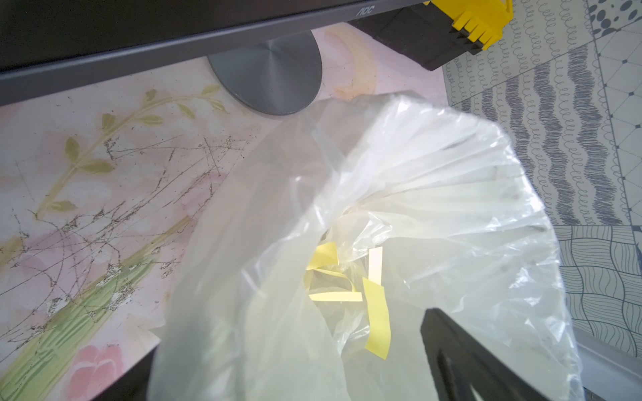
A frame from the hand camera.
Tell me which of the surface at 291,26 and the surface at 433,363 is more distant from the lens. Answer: the surface at 291,26
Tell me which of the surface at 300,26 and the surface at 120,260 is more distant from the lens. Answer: the surface at 120,260
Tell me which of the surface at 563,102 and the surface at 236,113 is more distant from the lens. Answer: the surface at 563,102
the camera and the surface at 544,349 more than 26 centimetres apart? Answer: nope
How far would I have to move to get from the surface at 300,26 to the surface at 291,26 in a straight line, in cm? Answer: approximately 1.0 centimetres
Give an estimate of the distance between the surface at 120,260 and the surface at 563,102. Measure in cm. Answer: approximately 86.1 centimetres
